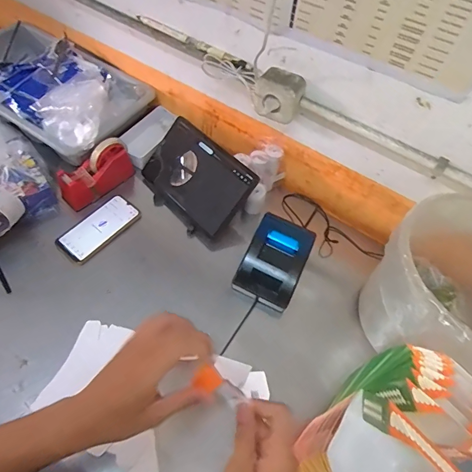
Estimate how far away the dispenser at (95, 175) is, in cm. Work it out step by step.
Opposite edges: (61, 196), (128, 152)
Physical span parallel to the image plane ~ 17.7 cm
Span in pixels = sqrt((128 - 61)**2 + (196 - 152)**2) = 80 px
Focal length ~ 380 px
Distance from the camera = focal length * physical span / span in pixels = 380 * 17.7 / 80 = 84.1 cm
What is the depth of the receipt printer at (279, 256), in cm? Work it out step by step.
Opposite edges: (293, 222), (256, 301)
Physical span parallel to the image plane ~ 16.8 cm
Span in pixels = sqrt((293 - 256)**2 + (301 - 222)**2) = 87 px
Distance from the camera = focal length * physical span / span in pixels = 380 * 16.8 / 87 = 73.4 cm
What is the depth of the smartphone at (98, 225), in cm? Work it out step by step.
Opposite edges: (65, 254), (131, 204)
Physical span parallel to the image plane ~ 17.6 cm
Span in pixels = sqrt((131 - 65)**2 + (254 - 204)**2) = 83 px
Distance from the camera = focal length * physical span / span in pixels = 380 * 17.6 / 83 = 80.6 cm
